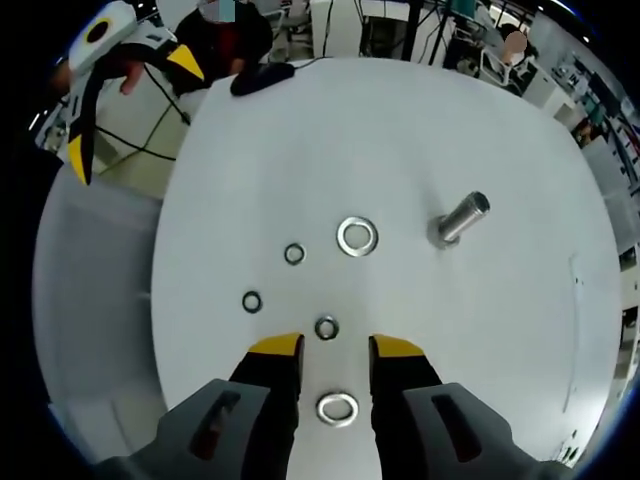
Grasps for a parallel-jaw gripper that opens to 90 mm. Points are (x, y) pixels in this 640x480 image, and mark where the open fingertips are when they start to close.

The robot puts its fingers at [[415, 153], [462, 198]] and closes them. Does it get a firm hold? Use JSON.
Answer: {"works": false, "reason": "finger_hits_object"}

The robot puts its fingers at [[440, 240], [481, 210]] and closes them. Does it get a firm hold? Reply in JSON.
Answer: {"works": true}

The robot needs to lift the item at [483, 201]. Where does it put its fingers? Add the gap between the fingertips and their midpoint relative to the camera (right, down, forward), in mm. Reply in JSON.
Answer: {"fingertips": [[436, 193], [481, 246]], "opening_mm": 56, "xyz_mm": [104, -20, 143]}

